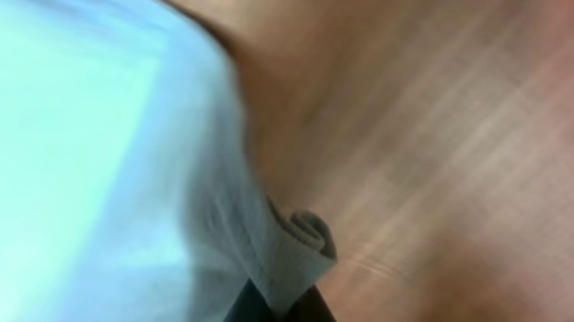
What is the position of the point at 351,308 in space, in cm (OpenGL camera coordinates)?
(2.9, -6.7, -19.6)

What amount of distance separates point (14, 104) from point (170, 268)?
9.0 centimetres

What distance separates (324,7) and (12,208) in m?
0.15

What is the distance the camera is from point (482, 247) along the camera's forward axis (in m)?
0.18

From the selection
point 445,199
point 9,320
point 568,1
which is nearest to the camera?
point 568,1

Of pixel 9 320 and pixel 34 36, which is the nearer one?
pixel 34 36

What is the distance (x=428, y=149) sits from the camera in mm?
158

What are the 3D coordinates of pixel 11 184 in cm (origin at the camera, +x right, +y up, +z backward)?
(-11.2, -0.9, -16.8)

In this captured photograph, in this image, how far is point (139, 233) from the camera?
176 mm

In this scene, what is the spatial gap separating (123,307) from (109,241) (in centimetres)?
3.7

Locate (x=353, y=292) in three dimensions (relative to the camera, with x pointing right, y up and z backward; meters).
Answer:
(0.029, -0.059, -0.192)

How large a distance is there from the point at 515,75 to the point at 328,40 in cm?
6.6

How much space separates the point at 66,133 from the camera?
0.16 metres

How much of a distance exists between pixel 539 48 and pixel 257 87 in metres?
0.10

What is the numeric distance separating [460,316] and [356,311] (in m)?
0.05

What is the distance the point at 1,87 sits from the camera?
0.15 meters

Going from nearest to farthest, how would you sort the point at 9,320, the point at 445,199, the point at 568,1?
1. the point at 568,1
2. the point at 445,199
3. the point at 9,320

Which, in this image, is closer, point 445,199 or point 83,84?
point 83,84

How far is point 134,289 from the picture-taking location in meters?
0.19

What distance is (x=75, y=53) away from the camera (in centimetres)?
14.1

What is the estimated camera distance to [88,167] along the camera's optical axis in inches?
6.38

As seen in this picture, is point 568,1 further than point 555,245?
No

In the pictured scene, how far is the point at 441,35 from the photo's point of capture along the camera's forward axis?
0.454 ft
